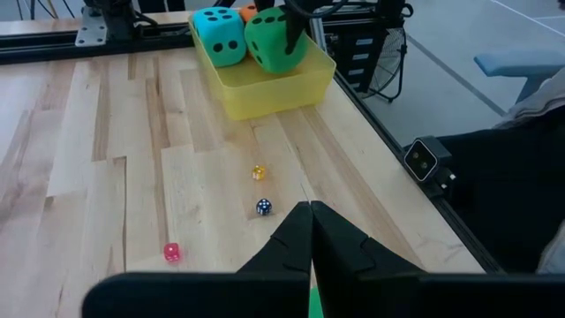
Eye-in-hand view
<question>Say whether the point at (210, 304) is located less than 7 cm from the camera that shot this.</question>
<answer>Yes</answer>
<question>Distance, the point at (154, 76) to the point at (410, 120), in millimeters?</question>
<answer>1748</answer>
